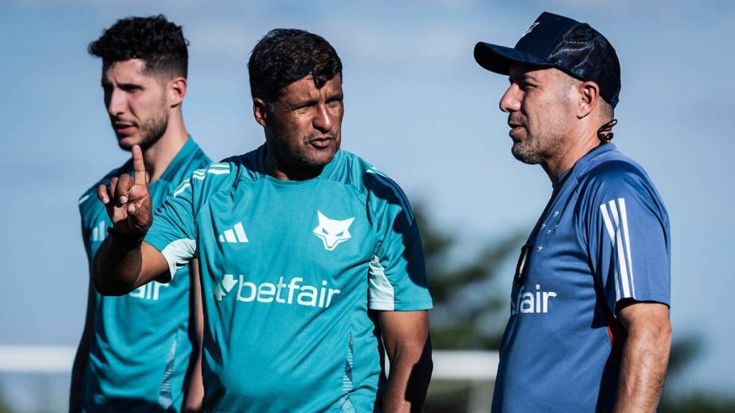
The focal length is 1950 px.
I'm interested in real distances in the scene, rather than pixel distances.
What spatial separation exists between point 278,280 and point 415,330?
2.07 feet

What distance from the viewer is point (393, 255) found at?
325 inches

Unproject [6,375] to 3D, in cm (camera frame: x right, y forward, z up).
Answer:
(-338, 1830, -159)

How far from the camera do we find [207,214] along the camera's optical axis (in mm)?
8352

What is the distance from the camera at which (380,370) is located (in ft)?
27.4

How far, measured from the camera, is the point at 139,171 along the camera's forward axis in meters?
7.55

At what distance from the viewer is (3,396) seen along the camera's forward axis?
18.6 meters

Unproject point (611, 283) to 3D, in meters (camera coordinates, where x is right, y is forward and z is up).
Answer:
(0.83, 6.62, -0.26)

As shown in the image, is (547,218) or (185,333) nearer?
(547,218)

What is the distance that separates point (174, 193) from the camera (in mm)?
8609

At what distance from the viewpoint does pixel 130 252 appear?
7.81 metres

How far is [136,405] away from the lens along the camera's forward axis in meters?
9.85

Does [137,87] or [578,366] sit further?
[137,87]

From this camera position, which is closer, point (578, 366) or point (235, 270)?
point (578, 366)

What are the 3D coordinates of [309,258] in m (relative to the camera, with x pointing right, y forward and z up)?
(-0.24, 8.09, -0.22)

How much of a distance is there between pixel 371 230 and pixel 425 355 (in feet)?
1.88

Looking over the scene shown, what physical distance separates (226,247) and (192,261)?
1661 mm

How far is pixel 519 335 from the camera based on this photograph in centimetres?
720

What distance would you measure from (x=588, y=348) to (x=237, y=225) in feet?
6.59

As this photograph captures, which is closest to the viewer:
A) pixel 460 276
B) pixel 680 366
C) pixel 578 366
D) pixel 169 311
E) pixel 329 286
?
pixel 578 366

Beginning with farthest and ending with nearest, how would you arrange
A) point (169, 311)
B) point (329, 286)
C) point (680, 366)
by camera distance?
point (680, 366) > point (169, 311) > point (329, 286)

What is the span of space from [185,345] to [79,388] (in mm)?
1064

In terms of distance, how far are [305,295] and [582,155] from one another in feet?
4.21
